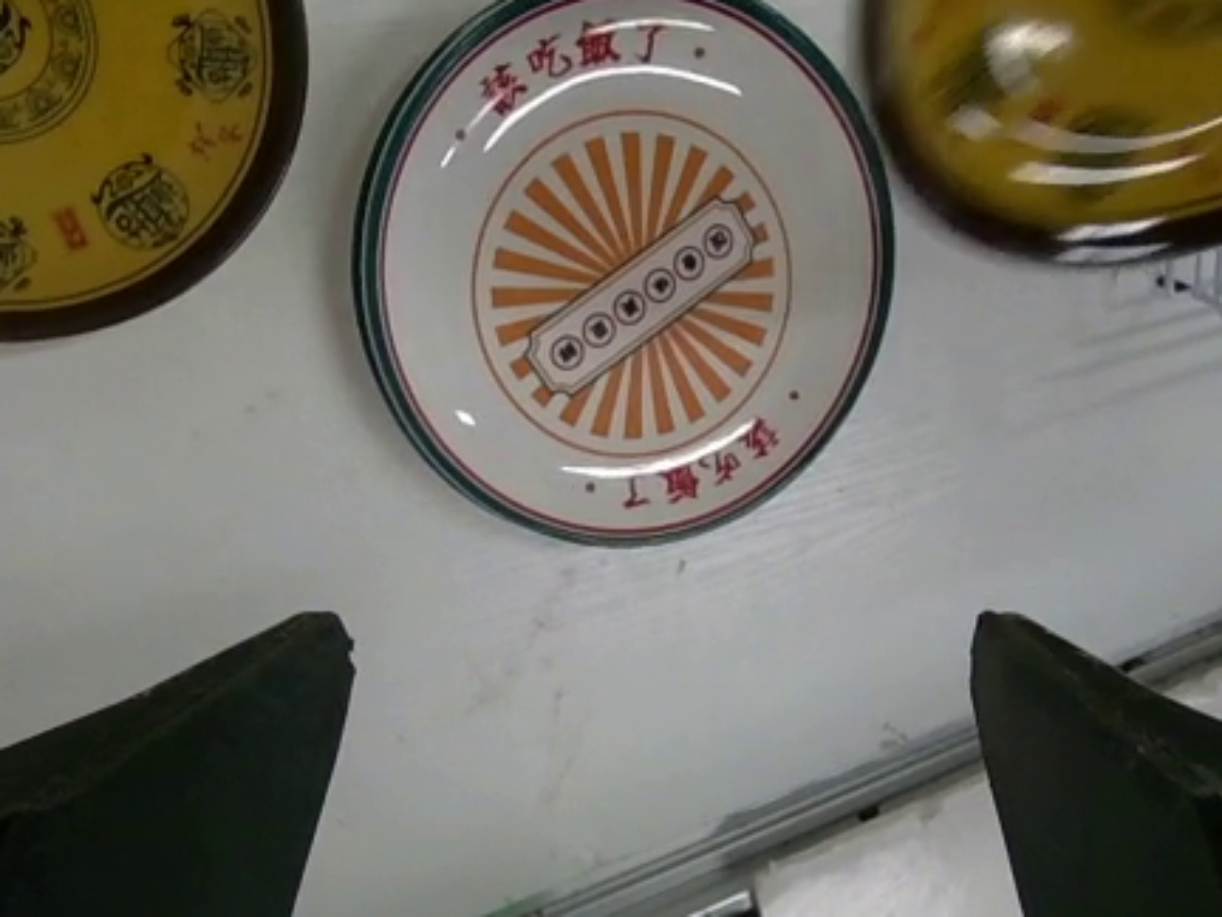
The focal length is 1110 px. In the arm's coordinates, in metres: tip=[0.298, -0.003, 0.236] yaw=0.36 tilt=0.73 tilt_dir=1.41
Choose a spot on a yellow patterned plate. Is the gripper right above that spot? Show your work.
Yellow patterned plate: at (1149, 35)
Spot straight below the gripper: (397, 402)
Error right in the image ≈ 0.128 m
Error up in the image ≈ 0.088 m
Image right, in the arm's axes = (cos(yaw), sin(yaw)) = (cos(0.36), sin(0.36)) = (0.936, 0.352)
Image up, in the arm's axes = (-sin(yaw), cos(yaw)) = (-0.352, 0.936)
Move = error right × image right + error up × image up = 0.128 × (0.936, 0.352) + 0.088 × (-0.352, 0.936) = (0.089, 0.127) m
New position = tip + move = (0.298, -0.003) + (0.089, 0.127) = (0.387, 0.124) m
Length of the move = √(0.089² + 0.127²) = 0.155 m
Lined up (within 0.02 m)? 0.155 ≥ 0.02, so no
